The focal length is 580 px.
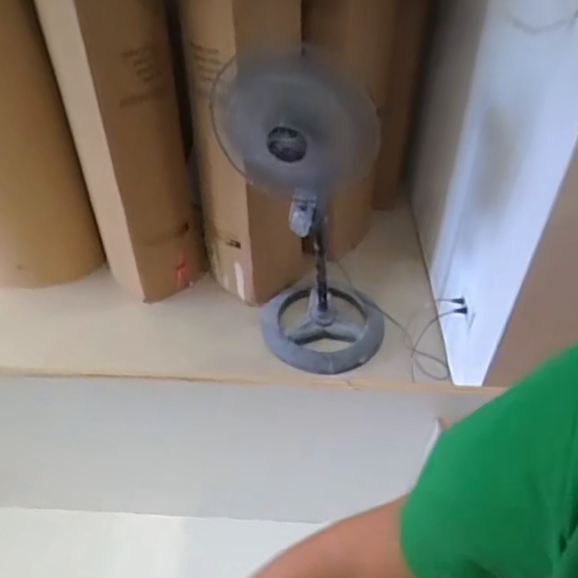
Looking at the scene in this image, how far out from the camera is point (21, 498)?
1402 millimetres

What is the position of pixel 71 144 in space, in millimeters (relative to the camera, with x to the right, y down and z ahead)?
(-666, -444, 1780)

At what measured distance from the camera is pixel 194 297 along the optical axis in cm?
217.2

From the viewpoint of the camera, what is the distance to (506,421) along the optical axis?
0.943ft

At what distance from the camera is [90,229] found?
2065mm

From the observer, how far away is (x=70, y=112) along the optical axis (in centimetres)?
171.5

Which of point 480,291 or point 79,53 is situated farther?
point 480,291

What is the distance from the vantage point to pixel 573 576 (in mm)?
229

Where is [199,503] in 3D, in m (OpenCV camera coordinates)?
(-0.224, 0.536, 1.451)

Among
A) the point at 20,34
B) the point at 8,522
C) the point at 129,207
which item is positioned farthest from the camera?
the point at 129,207

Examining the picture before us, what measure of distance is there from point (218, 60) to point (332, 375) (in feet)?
3.235

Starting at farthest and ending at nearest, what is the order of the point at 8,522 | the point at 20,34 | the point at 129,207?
the point at 129,207 > the point at 20,34 > the point at 8,522

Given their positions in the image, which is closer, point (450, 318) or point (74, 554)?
point (74, 554)

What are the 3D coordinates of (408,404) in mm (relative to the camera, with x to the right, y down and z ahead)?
(224, 216, 1091)

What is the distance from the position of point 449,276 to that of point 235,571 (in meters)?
0.985

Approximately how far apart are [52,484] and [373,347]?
0.995 metres

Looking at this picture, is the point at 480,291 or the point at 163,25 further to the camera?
the point at 480,291

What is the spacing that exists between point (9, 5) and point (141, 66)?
347 mm

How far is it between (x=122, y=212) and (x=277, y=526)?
106.6cm

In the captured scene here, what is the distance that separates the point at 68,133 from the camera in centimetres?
182.5

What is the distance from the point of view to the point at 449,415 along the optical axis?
1076mm

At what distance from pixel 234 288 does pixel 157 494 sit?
88.8 cm

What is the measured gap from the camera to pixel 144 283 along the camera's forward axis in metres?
2.047
